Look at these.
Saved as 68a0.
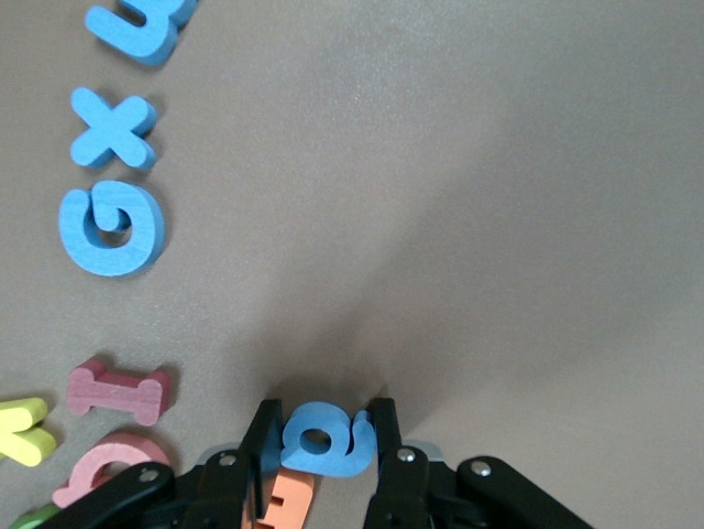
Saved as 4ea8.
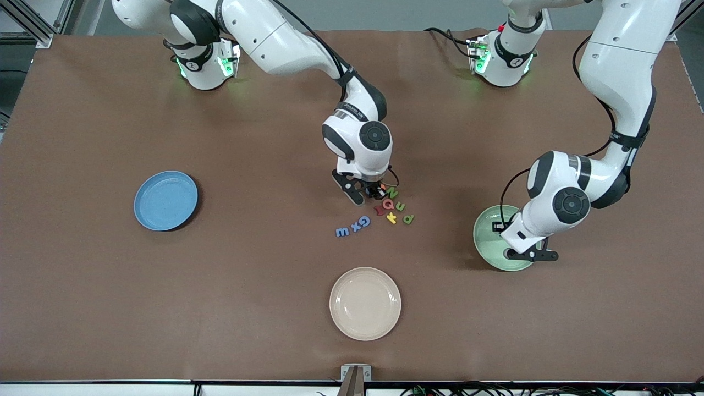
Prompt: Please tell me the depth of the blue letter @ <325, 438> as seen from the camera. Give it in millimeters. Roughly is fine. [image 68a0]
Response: 157 mm

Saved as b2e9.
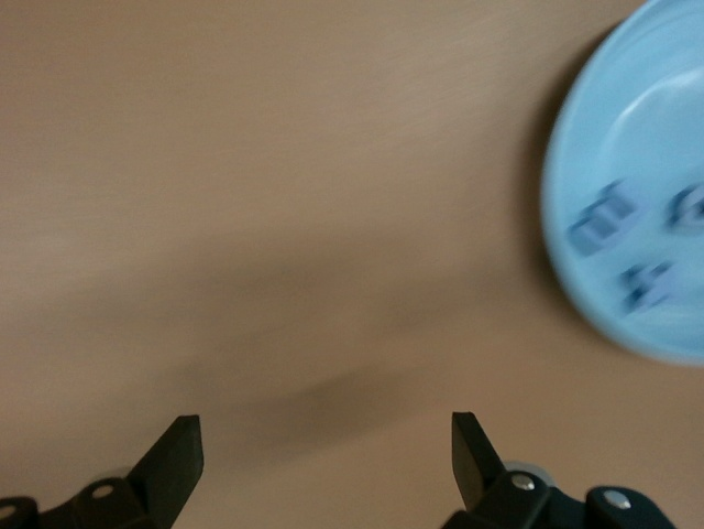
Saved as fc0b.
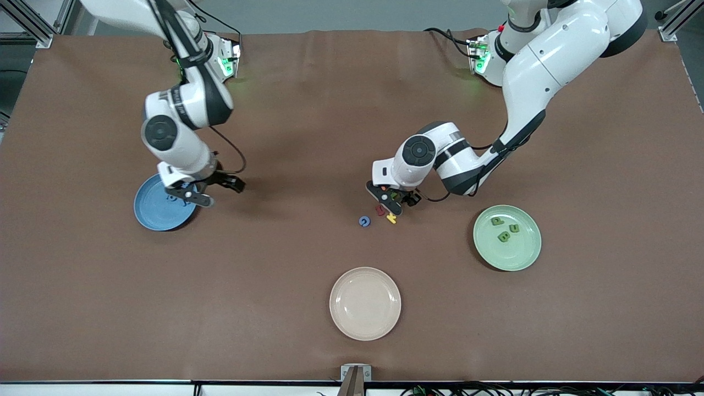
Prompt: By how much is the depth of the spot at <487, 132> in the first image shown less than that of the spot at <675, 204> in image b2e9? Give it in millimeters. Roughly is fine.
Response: 88 mm

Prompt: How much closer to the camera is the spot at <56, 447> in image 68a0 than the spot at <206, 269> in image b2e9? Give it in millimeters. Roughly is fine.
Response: 83 mm

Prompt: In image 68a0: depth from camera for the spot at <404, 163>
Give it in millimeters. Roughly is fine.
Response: 150 mm

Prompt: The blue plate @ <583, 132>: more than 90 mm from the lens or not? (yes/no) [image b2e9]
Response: yes

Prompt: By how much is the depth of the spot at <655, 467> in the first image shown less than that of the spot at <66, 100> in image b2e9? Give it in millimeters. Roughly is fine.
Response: 51 mm

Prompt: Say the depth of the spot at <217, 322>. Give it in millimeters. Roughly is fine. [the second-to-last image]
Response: 244 mm

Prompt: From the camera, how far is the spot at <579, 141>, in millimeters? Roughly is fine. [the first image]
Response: 152 mm

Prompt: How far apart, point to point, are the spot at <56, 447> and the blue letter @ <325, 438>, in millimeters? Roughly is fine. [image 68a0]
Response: 99 mm

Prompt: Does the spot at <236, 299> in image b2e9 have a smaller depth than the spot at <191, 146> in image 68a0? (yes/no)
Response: no

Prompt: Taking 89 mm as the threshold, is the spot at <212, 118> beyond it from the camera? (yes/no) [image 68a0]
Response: yes

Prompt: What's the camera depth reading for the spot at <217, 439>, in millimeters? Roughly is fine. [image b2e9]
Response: 258 mm

